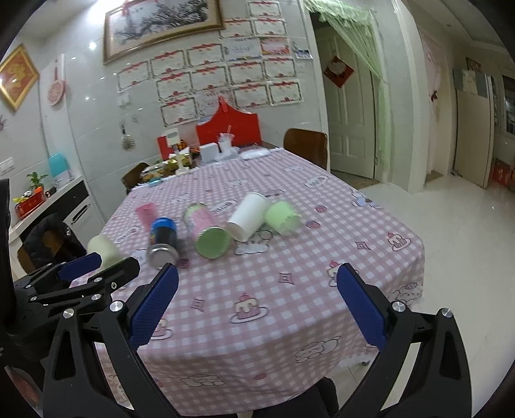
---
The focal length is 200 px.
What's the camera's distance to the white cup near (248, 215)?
Estimated at 1.3 ft.
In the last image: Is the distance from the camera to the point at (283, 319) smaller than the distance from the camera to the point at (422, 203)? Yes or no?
Yes.
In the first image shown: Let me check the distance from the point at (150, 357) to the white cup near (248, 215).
1.0 ft or so.
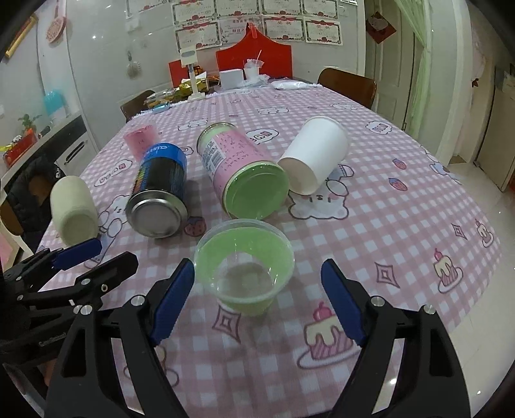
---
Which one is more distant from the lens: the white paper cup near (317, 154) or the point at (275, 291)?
The white paper cup near (317, 154) is farther.
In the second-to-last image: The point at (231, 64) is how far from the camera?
Its depth is about 3.8 ft.
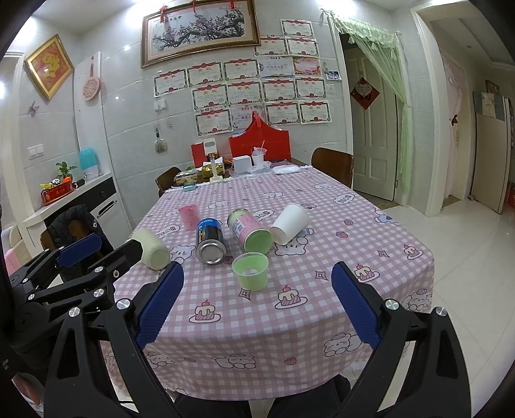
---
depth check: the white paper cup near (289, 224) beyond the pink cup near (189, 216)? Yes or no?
No.
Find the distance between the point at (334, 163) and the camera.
Somewhere near 3.4 ft.
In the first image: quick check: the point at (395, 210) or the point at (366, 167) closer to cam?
the point at (395, 210)
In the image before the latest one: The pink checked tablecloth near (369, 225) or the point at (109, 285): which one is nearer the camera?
The point at (109, 285), by the look of it.
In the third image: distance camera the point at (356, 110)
The depth is 6.9 ft.
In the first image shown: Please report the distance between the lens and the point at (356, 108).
The point at (356, 108) sits about 6.3 ft away.
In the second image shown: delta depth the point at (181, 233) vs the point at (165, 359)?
Estimated 0.3 ft.
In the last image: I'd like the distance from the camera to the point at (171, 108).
Its depth is about 4.2 ft.
